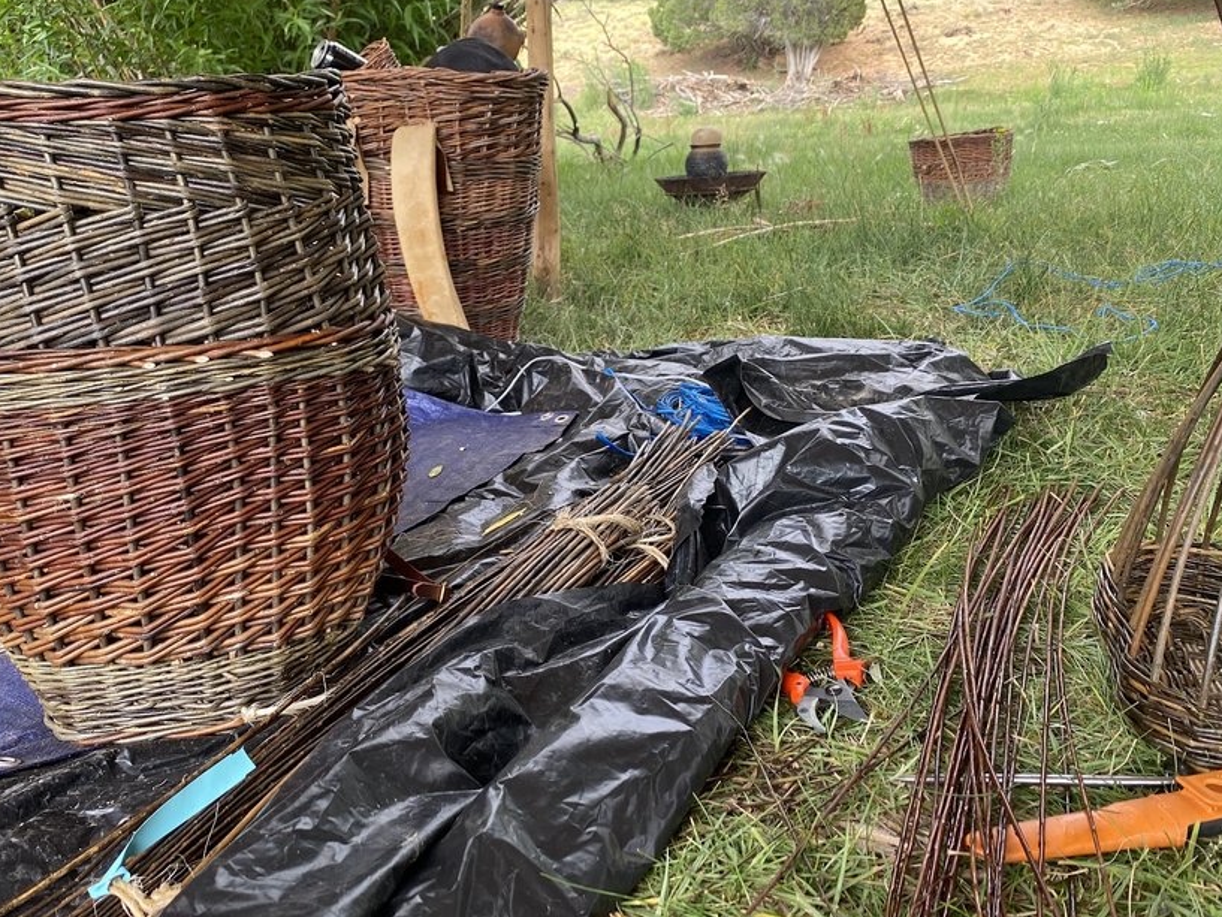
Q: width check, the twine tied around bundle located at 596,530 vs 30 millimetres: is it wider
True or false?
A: True.
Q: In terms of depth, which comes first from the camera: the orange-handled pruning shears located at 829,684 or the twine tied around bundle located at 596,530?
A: The closer one is the orange-handled pruning shears.
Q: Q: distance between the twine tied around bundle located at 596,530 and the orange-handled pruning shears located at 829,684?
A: Roughly 14.0 inches in a straight line.
